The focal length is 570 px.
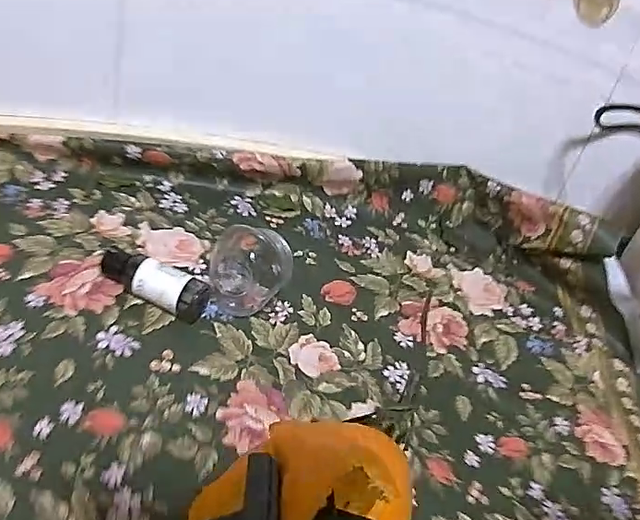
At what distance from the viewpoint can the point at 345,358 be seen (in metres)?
0.38

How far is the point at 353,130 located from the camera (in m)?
0.49

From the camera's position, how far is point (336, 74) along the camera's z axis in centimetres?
45.8

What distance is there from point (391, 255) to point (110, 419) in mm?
277

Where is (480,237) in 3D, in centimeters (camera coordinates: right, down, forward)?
(15.5, -2.4, 53.7)

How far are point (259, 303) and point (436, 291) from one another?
0.15 metres

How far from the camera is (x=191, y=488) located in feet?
0.91

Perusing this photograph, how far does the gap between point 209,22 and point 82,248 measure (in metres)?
0.20

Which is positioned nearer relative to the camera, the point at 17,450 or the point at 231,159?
the point at 17,450

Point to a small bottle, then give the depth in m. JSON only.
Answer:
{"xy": [158, 285], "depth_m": 0.358}

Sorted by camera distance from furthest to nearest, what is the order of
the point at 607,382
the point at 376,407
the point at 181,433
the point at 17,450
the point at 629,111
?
the point at 629,111
the point at 607,382
the point at 376,407
the point at 181,433
the point at 17,450

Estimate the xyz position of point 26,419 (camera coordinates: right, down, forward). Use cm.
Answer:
(-16.7, 8.7, 28.1)

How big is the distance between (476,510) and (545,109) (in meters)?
0.36

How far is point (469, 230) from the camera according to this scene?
53.7cm

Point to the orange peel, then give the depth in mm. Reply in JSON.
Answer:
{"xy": [324, 481], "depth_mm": 104}

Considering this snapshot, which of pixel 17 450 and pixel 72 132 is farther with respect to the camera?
pixel 72 132

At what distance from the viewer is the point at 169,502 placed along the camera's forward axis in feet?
0.88

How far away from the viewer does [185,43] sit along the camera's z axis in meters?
0.43

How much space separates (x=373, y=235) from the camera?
0.50 meters
